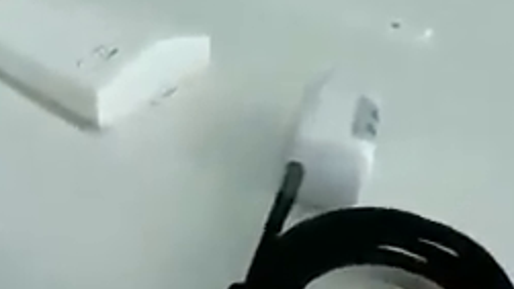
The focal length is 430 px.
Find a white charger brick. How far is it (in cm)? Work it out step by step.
Position in the image: (334, 140)
Edges: (294, 136), (373, 156)
Span in the image = √((373 − 294)² + (156 − 136)²) = 81 px
Physical span ≈ 3.2 cm
Distance = focal length × physical span / span in the image = 430 × 3.2 / 81 = 17.0 cm
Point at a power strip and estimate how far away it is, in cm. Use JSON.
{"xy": [82, 60], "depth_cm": 22.7}
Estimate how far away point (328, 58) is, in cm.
32.1
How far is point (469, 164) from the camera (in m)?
0.23
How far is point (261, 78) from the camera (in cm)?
28.7
